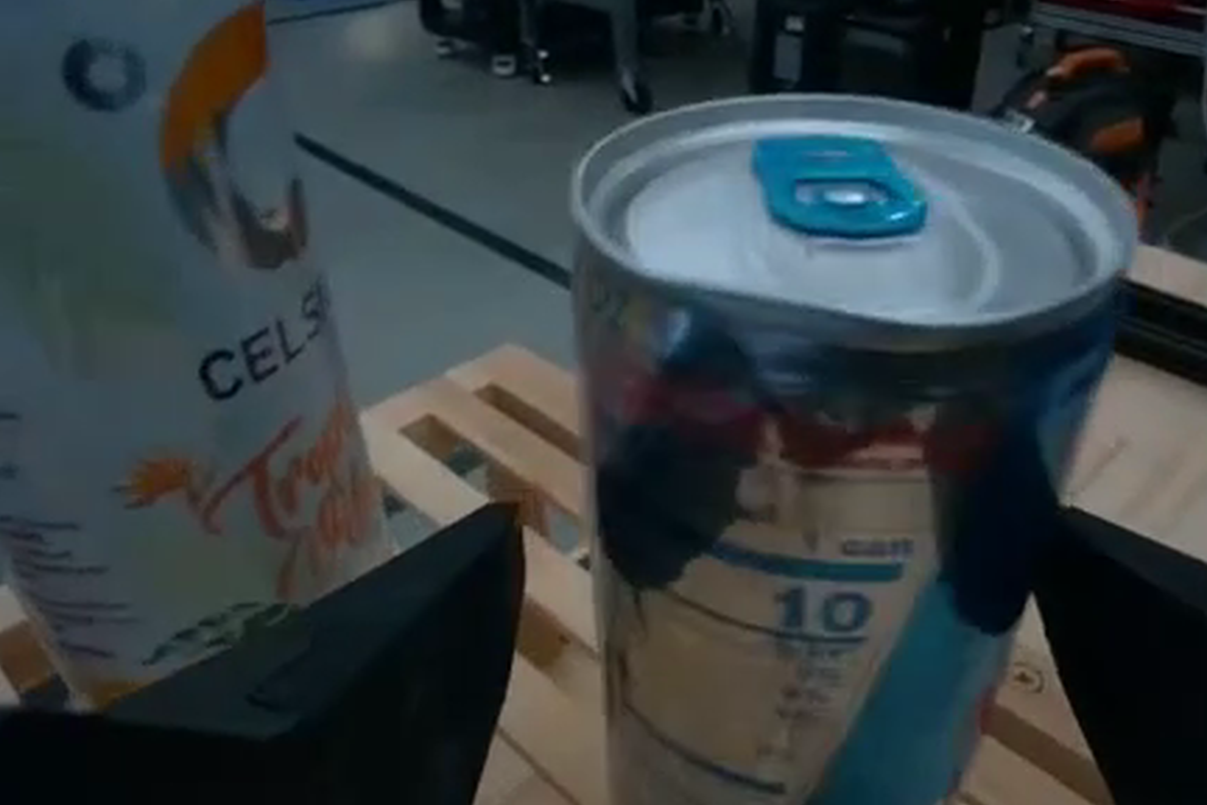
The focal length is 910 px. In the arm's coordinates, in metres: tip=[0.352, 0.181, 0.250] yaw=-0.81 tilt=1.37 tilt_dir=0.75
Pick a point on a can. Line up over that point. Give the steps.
Can: pixel (853, 252)
Going straight down, the gripper lands at: (801, 557)
Gap right in the image ≈ -0.001 m
Gap up in the image ≈ -0.014 m (measured in the arm's xy plane; from this camera angle, the point appears above the landing spot)
Image right, in the arm's axes = (cos(yaw), sin(yaw)) = (cos(-0.81), sin(-0.81)) = (0.689, -0.724)
Image up, in the arm's axes = (-sin(yaw), cos(yaw)) = (0.724, 0.689)
Move = gap right × image right + gap up × image up = -0.001 × (0.689, -0.724) + (-0.014) × (0.724, 0.689) = (-0.011, -0.009) m
Goal = tip + move = (0.352, 0.181) + (-0.011, -0.009) = (0.341, 0.172) m
Distance to move = √((-0.011)² + (-0.009)²) = 0.014 m
Already lined up (within 0.02 m)? 0.014 < 0.02, so yes
